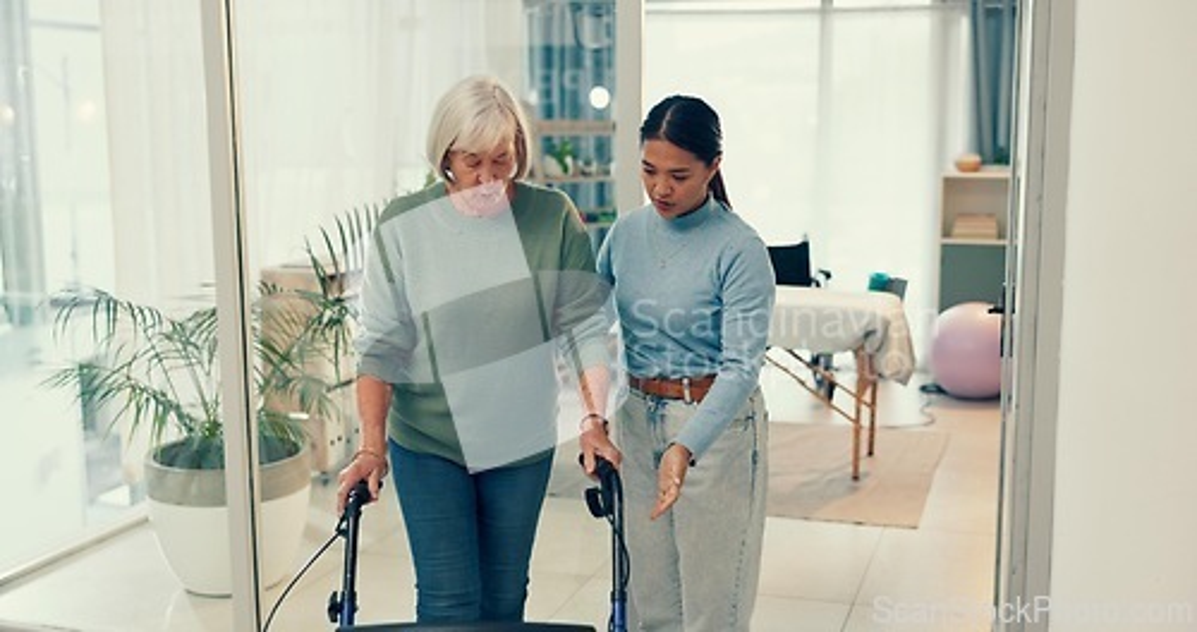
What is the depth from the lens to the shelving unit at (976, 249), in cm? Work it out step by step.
Opposite edges: (983, 166), (978, 302)
Real size across the view ~ 34.1 cm
Size in pixels = sqrt((983 - 978)**2 + (302 - 166)**2) = 136 px
Focal length ~ 1340 px
Distance = focal length * real size / size in pixels = 1340 * 34.1 / 136 = 336.0 cm
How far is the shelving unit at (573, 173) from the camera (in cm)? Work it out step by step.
Opposite edges: (596, 119), (596, 241)
Real size across the view ~ 28.1 cm
Size in pixels = 241 - 119 = 122 px
Distance = focal length * real size / size in pixels = 1340 * 28.1 / 122 = 308.6 cm
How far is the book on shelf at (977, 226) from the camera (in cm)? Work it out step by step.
Opposite edges: (951, 226), (999, 227)
Real size across the view ~ 12.4 cm
Size in pixels = sqrt((999 - 951)**2 + (227 - 226)**2) = 48 px
Distance = focal length * real size / size in pixels = 1340 * 12.4 / 48 = 346.2 cm
